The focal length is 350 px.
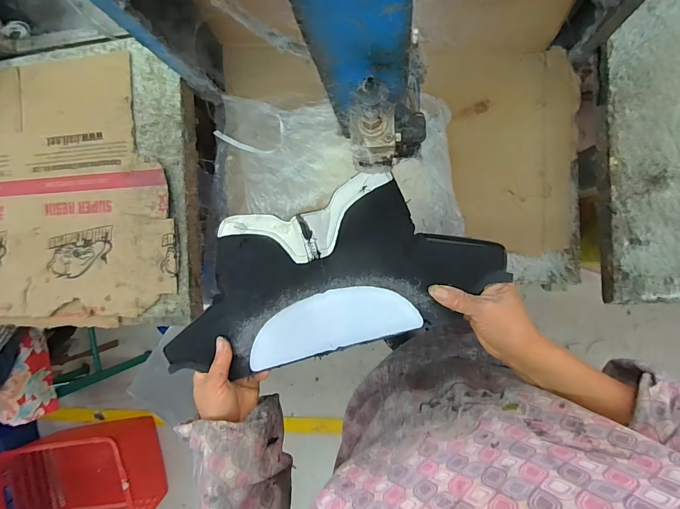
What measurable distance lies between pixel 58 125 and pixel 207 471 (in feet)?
2.186

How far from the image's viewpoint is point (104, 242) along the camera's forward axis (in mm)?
637

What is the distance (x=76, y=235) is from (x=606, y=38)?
92.7cm

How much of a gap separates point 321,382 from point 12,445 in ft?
3.983

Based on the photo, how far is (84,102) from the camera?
2.084 feet

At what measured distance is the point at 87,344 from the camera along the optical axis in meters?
1.234

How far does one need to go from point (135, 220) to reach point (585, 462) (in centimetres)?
68.2

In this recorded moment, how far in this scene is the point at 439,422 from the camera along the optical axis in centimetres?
32.6

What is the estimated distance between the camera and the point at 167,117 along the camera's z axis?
61.5 cm

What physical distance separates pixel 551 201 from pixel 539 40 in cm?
26.9

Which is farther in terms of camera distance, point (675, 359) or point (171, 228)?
point (675, 359)

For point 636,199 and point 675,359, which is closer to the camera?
point 636,199

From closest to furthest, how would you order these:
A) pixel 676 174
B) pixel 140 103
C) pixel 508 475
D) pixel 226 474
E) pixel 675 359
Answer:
pixel 508 475 → pixel 226 474 → pixel 676 174 → pixel 140 103 → pixel 675 359

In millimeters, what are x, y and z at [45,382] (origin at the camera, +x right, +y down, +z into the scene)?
(-838, 363, 995)

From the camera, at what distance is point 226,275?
414 millimetres

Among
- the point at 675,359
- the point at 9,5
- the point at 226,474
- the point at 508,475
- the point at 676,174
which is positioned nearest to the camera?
the point at 508,475

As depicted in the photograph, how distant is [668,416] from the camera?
0.294 m

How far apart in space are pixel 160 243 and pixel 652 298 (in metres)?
0.790

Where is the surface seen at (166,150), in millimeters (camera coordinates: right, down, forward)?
(-304, -183, 615)

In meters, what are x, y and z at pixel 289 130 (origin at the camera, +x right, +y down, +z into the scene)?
(-0.098, -0.239, 0.676)

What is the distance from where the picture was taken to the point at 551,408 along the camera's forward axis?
305 millimetres

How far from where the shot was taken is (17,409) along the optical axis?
37.22 inches
